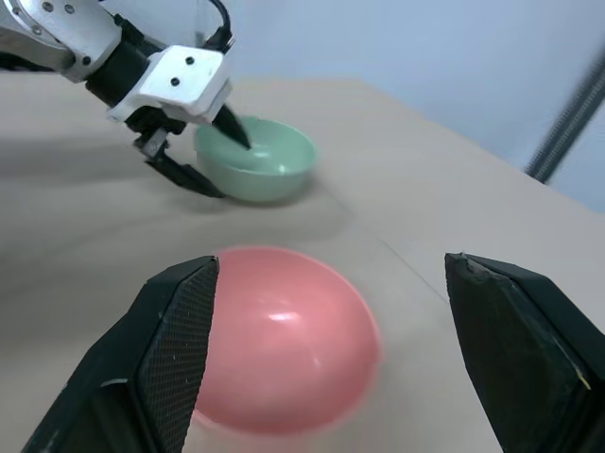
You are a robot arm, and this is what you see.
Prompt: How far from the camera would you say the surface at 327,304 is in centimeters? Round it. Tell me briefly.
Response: Roughly 27 centimeters.

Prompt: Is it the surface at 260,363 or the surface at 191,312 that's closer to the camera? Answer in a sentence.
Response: The surface at 191,312 is closer.

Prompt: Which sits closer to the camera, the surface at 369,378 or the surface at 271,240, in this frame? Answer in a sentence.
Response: The surface at 369,378 sits closer.

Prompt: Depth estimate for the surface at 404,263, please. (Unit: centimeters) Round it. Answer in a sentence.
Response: That's 36 centimeters.

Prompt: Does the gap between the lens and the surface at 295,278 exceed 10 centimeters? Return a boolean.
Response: true

